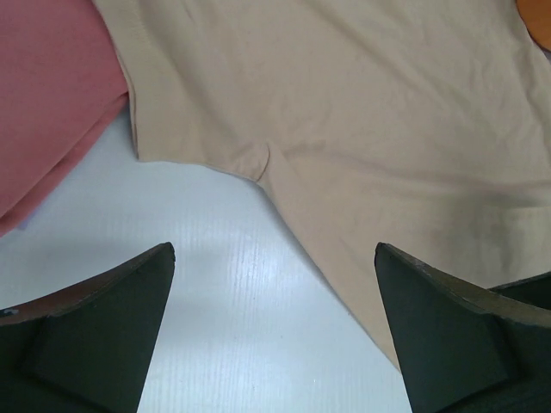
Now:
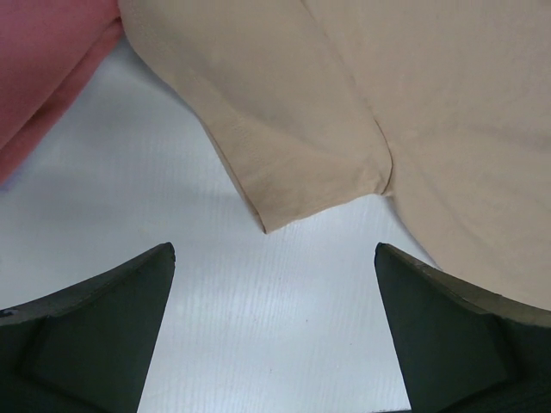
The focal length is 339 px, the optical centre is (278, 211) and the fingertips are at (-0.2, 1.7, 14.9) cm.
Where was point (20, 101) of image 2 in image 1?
[50, 153]
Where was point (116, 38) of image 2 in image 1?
[119, 110]
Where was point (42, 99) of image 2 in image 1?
[65, 151]
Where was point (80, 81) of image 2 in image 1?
[91, 140]
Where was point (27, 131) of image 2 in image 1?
[50, 176]
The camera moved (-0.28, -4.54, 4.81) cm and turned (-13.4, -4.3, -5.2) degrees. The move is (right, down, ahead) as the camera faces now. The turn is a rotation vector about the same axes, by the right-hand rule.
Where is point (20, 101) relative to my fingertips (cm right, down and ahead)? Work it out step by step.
Match in image 1: (50, 153)
Lens distortion: small
Without the rotation = (50, 153) rotated by (13.4, 4.3, 5.2) degrees = (80, 51)
Shift in x = 80 - 20 = 60 px
Pixels from centre = 80 - 278 = -198 px
Depth = (focal length * move right - pixels from centre * move ahead) / shift = (339 * (-0.28) - (-198) * 4.81) / 60 = (-94.92 - (-952.38)) / 60 = 857.46 / 60 = 14.3 cm
Right of the camera = (x - centre x) * depth / focal length = (20 - 278) * 14.3 / 339 = -10.9 cm
Down from the camera = (y - centre y) * depth / focal length = (101 - 211) * 14.3 / 339 = -4.6 cm
From the fingertips = (right, down, depth) - fingertips = (-10.9, -4.6, 14.3) - (-0.2, 1.7, 14.9) = (-10.7, -6.3, -0.6) cm
Would closing now pinch that exact spot? no
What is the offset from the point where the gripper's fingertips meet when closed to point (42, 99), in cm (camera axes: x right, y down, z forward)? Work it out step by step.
Match in image 1: (65, 151)
Lens distortion: small
Without the rotation = (65, 151) rotated by (13.4, 4.3, 5.2) degrees = (94, 50)
Shift in x = 94 - 42 = 52 px
Pixels from centre = 94 - 278 = -184 px
Depth = (focal length * move right - pixels from centre * move ahead) / shift = (339 * (-0.28) - (-184) * 4.81) / 52 = (-94.92 - (-885.04)) / 52 = 790.12 / 52 = 15.2 cm
Right of the camera = (x - centre x) * depth / focal length = (42 - 278) * 15.2 / 339 = -10.6 cm
Down from the camera = (y - centre y) * depth / focal length = (99 - 211) * 15.2 / 339 = -5.0 cm
From the fingertips = (right, down, depth) - fingertips = (-10.6, -5.0, 15.2) - (-0.2, 1.7, 14.9) = (-10.4, -6.7, 0.3) cm
Would closing now pinch that exact spot? no
